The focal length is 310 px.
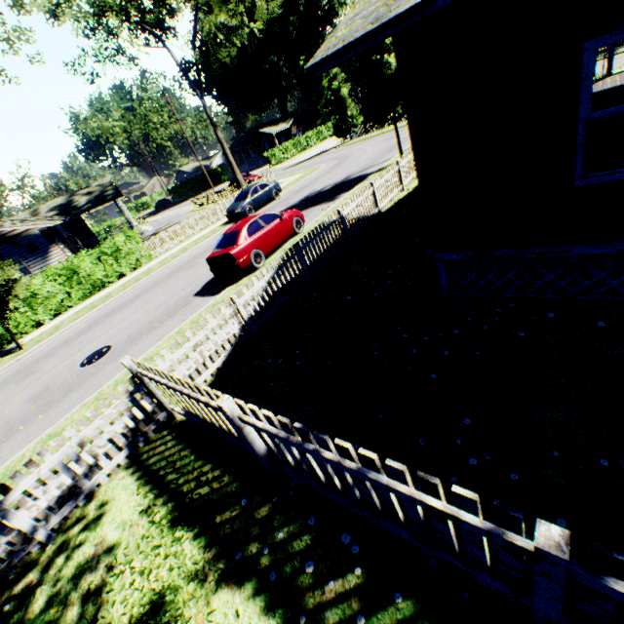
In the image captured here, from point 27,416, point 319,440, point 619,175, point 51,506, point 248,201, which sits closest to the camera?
point 319,440

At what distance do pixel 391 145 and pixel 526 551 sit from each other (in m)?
28.1

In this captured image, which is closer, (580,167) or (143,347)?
(580,167)

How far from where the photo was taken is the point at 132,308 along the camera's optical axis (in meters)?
14.0

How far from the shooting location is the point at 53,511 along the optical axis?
5383 mm

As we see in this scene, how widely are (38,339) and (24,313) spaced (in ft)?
10.7

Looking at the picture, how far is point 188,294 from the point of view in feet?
41.7

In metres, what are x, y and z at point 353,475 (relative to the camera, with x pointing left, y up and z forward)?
(-0.39, -1.55, 2.95)

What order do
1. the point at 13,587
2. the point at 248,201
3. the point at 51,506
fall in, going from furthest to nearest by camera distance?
1. the point at 248,201
2. the point at 51,506
3. the point at 13,587

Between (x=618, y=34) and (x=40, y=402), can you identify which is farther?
(x=40, y=402)

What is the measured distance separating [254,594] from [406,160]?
14993 mm

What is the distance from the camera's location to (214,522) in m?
4.22

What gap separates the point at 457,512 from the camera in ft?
7.14

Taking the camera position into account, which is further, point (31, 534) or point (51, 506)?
point (51, 506)

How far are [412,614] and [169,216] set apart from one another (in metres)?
49.8

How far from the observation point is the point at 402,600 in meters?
2.95

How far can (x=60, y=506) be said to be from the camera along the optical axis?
507 cm

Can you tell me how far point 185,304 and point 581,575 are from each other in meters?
12.1

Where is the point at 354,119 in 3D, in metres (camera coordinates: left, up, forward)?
(-5.21, 23.65, 38.31)

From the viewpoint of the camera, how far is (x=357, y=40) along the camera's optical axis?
3.47m

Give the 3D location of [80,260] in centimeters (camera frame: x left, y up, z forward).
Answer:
(1366, 302, 1841)

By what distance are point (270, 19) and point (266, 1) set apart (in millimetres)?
2459

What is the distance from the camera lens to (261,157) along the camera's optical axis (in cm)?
6800
